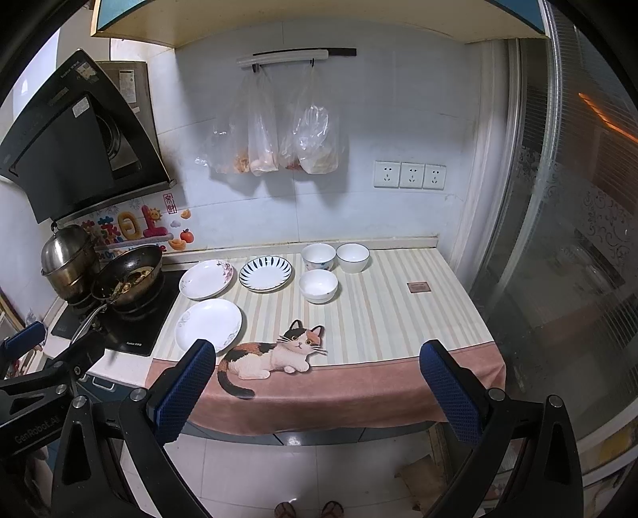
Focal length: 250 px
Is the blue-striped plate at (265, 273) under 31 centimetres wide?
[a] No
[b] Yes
b
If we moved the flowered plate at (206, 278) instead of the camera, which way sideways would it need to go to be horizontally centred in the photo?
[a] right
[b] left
a
